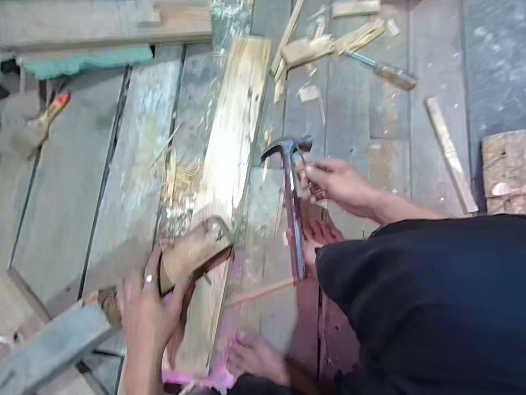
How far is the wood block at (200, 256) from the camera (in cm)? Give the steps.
Opposite edges: (158, 285), (232, 235)
True size across the view: about 16.6 cm
Size in the image = sqrt((232 - 158)^2 + (285 - 235)^2) = 89 px
Focal length: about 230 px
Depth = focal length * true size / size in the image = 230 * 16.6 / 89 = 42.9 cm
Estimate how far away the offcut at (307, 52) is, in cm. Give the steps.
Opposite edges: (282, 58), (333, 41)
True size across the view: about 14.1 cm
Size in the image = sqrt((333 - 282)^2 + (58 - 41)^2) = 54 px
Depth = focal length * true size / size in the image = 230 * 14.1 / 54 = 60.1 cm
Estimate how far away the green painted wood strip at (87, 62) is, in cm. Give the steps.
Opposite edges: (24, 70), (153, 54)
True size across the view: about 32.3 cm
Size in the image = sqrt((153 - 24)^2 + (70 - 54)^2) = 130 px
Depth = focal length * true size / size in the image = 230 * 32.3 / 130 = 57.1 cm
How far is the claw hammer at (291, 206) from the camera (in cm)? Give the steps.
Opposite edges: (303, 136), (296, 280)
True size across the view: about 33.0 cm
Size in the image = sqrt((303 - 296)^2 + (280 - 136)^2) = 144 px
Depth = focal length * true size / size in the image = 230 * 33.0 / 144 = 52.7 cm
